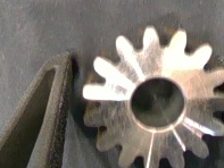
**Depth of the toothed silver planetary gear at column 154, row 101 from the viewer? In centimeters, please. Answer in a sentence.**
From where the picture was taken, the toothed silver planetary gear at column 154, row 101 is about 11.6 centimeters away.

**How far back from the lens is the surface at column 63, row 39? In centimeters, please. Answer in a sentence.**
The camera is separated from the surface at column 63, row 39 by 12.0 centimeters.

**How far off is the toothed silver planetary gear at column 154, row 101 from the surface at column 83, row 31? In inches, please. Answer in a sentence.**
The actual distance between the surface at column 83, row 31 and the toothed silver planetary gear at column 154, row 101 is close to 1.3 inches.

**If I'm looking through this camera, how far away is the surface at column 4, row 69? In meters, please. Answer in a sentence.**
The distance between the lens and the surface at column 4, row 69 is 0.122 meters.

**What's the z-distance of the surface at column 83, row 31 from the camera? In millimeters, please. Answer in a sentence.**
From the viewpoint of this photo, the surface at column 83, row 31 is 120 millimeters away.

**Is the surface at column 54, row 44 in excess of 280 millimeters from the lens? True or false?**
false

